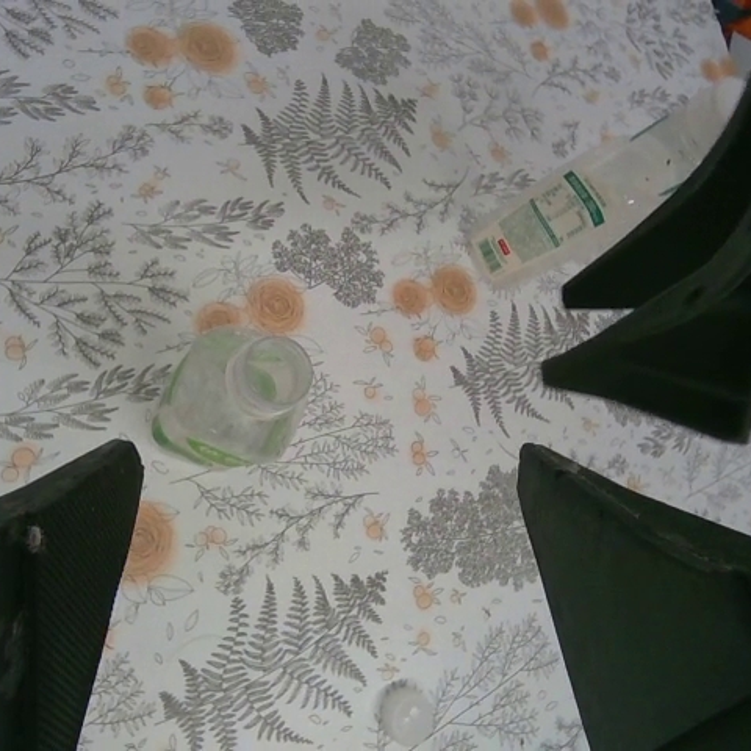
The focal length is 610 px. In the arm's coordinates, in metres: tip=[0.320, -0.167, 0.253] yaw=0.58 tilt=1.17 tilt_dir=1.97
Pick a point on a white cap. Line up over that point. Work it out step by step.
White cap: pixel (406, 711)
Where the gripper would land: (174, 507)
Gap right in the image ≈ 0.157 m
Gap up in the image ≈ -0.125 m
Image right, in the arm's axes = (cos(yaw), sin(yaw)) = (cos(0.58), sin(0.58)) = (0.836, 0.548)
Image up, in the arm's axes = (-sin(yaw), cos(yaw)) = (-0.548, 0.836)
Move = gap right × image right + gap up × image up = 0.157 × (0.836, 0.548) + (-0.125) × (-0.548, 0.836) = (0.200, -0.018) m
New position = tip + move = (0.320, -0.167) + (0.200, -0.018) = (0.520, -0.185) m
Distance to move = √(0.200² + (-0.018)²) = 0.201 m
Lined up to begin with (within 0.02 m)? 0.201 ≥ 0.02, so no
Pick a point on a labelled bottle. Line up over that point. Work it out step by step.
Labelled bottle: pixel (589, 204)
Where the gripper would land: (174, 507)
Gap right in the image ≈ 0.229 m
Gap up in the image ≈ 0.187 m
Image right, in the arm's axes = (cos(yaw), sin(yaw)) = (cos(0.58), sin(0.58)) = (0.836, 0.548)
Image up, in the arm's axes = (-sin(yaw), cos(yaw)) = (-0.548, 0.836)
Move = gap right × image right + gap up × image up = 0.229 × (0.836, 0.548) + 0.187 × (-0.548, 0.836) = (0.089, 0.282) m
New position = tip + move = (0.320, -0.167) + (0.089, 0.282) = (0.409, 0.115) m
Distance to move = √(0.089² + 0.282²) = 0.296 m
Lined up to begin with (within 0.02 m)? 0.296 ≥ 0.02, so no
